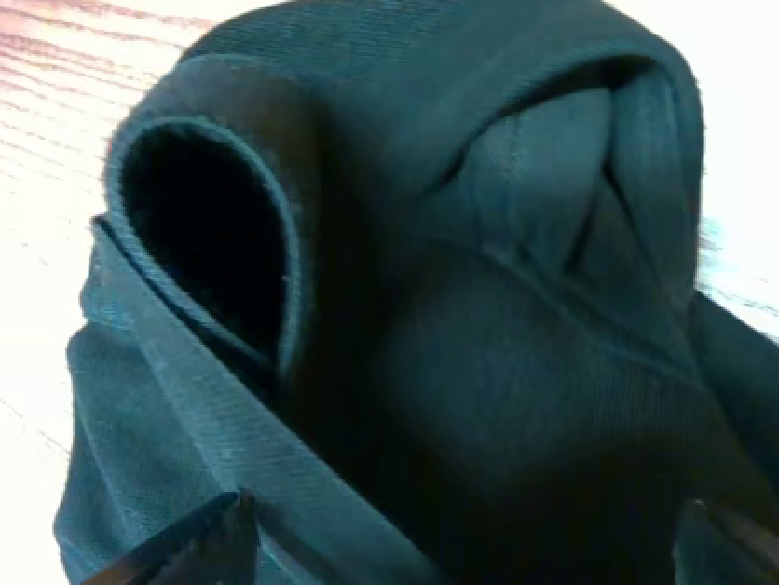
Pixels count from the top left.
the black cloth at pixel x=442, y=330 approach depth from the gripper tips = 2.5in.
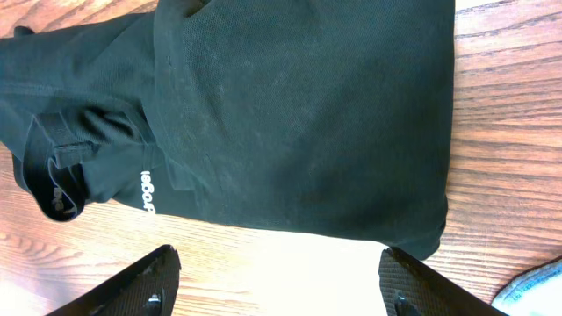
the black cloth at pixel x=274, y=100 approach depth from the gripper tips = 3.8in.
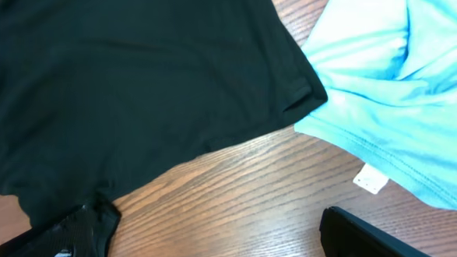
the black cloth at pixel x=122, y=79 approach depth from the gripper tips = 11.8in.
